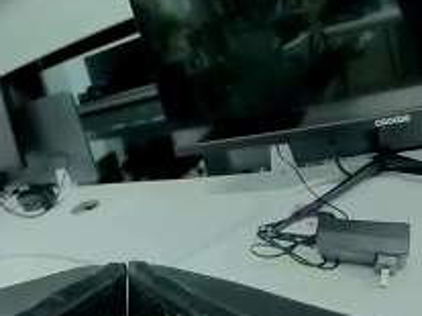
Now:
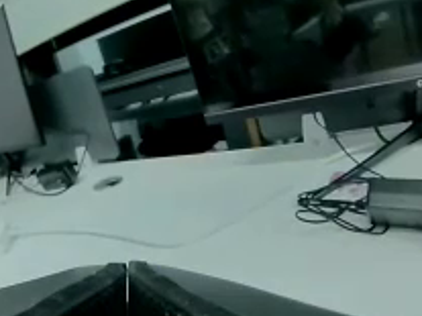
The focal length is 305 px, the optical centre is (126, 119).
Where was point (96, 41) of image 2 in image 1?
[82, 61]
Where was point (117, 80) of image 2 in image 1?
[97, 103]
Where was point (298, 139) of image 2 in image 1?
[267, 168]
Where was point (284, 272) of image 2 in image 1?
hidden
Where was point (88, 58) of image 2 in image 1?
[73, 78]
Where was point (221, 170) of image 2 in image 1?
[193, 196]
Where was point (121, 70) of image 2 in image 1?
[103, 92]
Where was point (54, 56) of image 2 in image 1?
[40, 75]
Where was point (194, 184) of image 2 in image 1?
[166, 211]
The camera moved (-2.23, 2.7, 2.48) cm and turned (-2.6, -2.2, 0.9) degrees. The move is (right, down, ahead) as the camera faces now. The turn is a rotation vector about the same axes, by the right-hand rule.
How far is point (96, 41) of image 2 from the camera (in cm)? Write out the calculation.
Same point in image 1: (82, 61)
Lens distortion: small
Corrected for the turn = (82, 61) rotated by (2.6, 2.2, -0.9) degrees = (93, 47)
Disparity in y = 47 - 41 = 6 px, too small to triangulate
Depth by eye ~ 112.2 cm
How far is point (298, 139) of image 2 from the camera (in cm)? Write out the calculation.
Same point in image 1: (267, 168)
Lens distortion: too large to triangulate
Depth by eye ~ 50.3 cm
